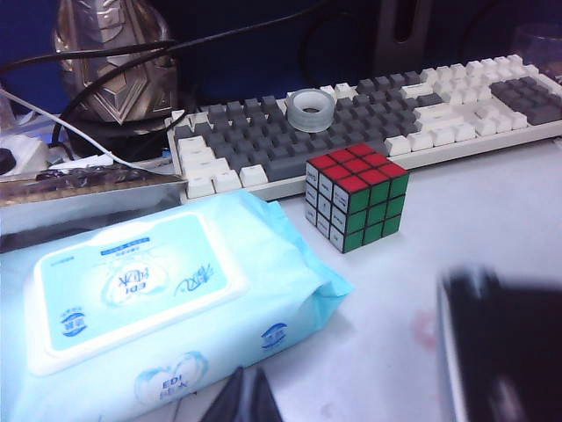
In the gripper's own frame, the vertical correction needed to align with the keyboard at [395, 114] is 3cm down.
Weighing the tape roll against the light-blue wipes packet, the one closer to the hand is the light-blue wipes packet.
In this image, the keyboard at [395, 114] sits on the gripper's right.
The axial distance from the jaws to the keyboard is 35cm.
